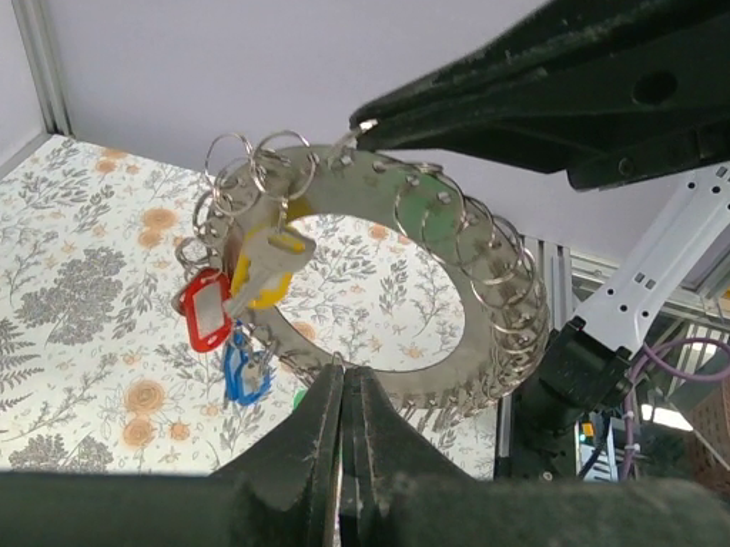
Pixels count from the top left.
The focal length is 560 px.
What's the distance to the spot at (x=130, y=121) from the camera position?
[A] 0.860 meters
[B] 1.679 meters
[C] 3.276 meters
A
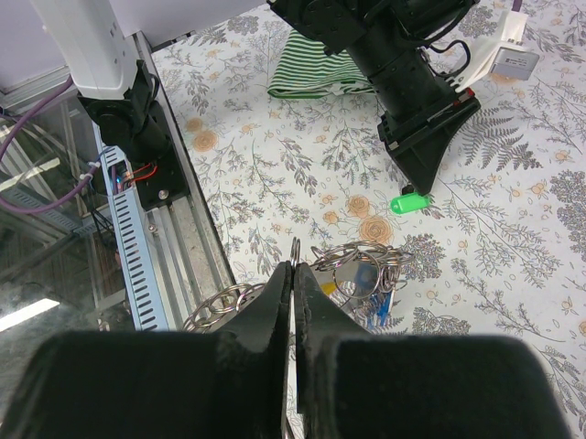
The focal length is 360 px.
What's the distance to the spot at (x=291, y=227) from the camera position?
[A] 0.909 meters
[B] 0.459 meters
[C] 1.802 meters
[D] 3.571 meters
B
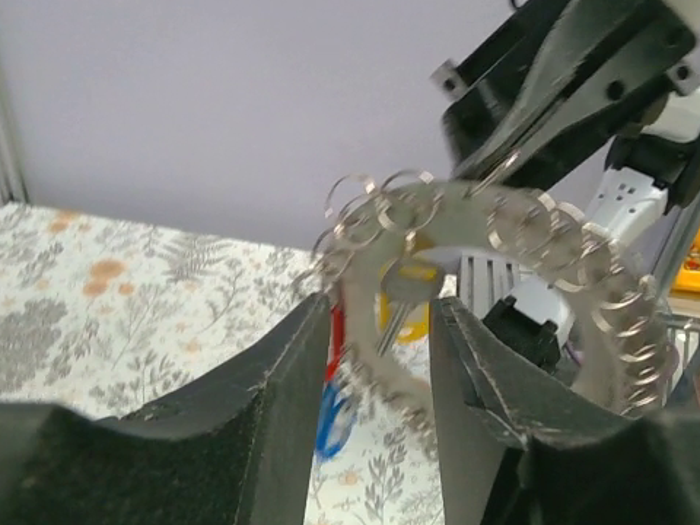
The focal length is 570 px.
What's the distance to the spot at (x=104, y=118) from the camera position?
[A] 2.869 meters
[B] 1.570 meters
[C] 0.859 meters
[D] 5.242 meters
C
